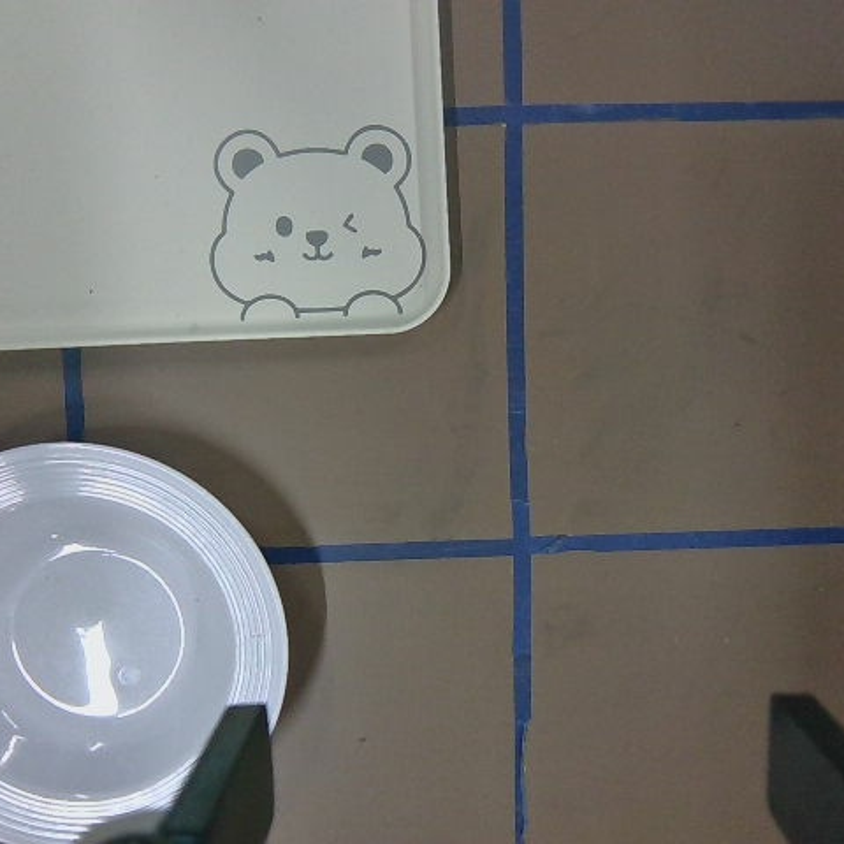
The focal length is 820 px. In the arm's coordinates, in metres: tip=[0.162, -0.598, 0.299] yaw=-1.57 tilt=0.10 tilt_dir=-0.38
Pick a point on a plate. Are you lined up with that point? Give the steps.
Plate: at (85, 607)
Where the gripper would land: (458, 515)
Offset right in the picture ≈ -0.208 m
Offset up in the picture ≈ -0.045 m
Picture right, in the arm's axes = (cos(yaw), sin(yaw)) = (cos(-1.57), sin(-1.57)) = (0.001, -1.000)
Picture up, in the arm's axes = (-sin(yaw), cos(yaw)) = (1.000, 0.001)
Move = offset right × picture right + offset up × picture up = -0.208 × (0.001, -1.000) + (-0.045) × (1.000, 0.001) = (-0.045, 0.208) m
New position = tip + move = (0.162, -0.598) + (-0.045, 0.208) = (0.117, -0.390) m
Distance to move = √((-0.045)² + 0.208²) = 0.213 m
Lined up (within 0.02 m)? 0.213 ≥ 0.02, so no
